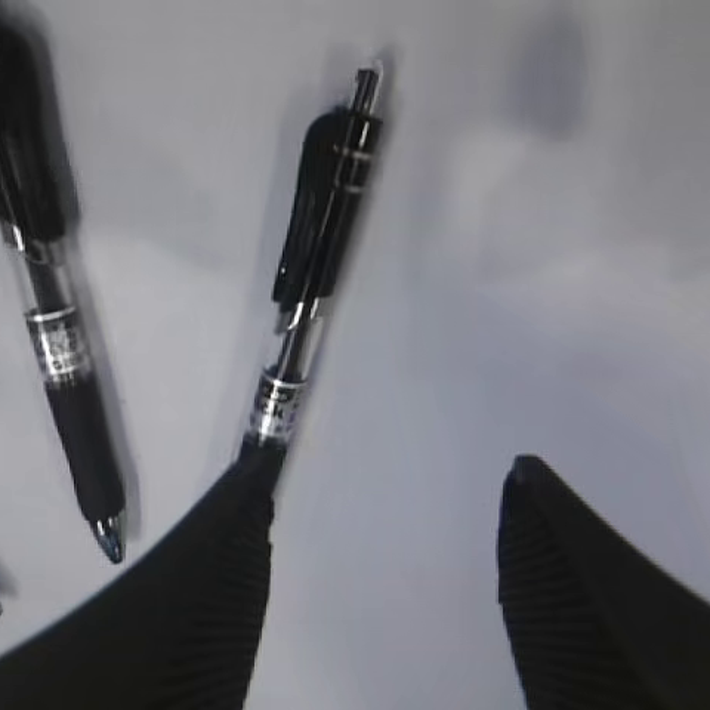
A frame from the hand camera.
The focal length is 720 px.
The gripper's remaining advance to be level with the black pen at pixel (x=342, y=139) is 6 cm.
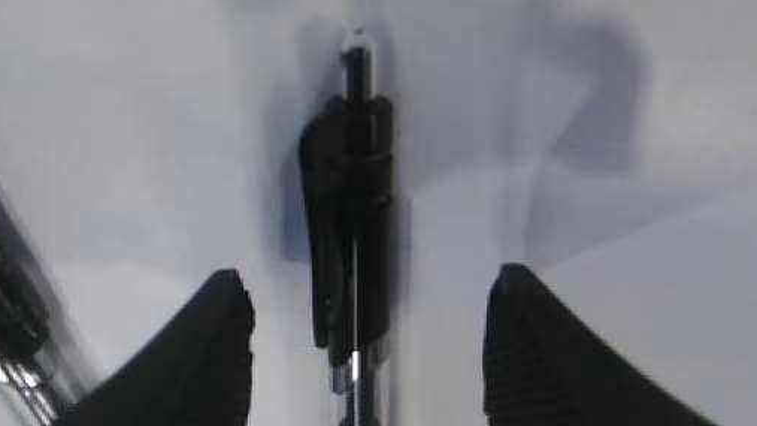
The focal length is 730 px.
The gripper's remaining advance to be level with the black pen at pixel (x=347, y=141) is 1 cm.
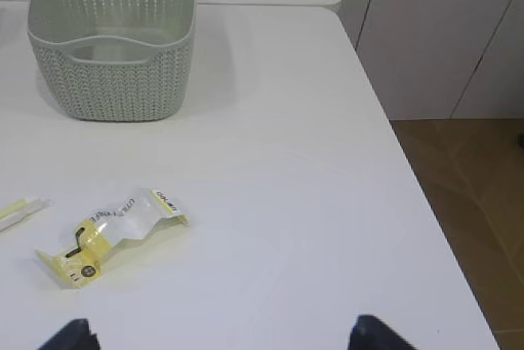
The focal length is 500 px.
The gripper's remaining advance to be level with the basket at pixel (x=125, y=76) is 38 cm.
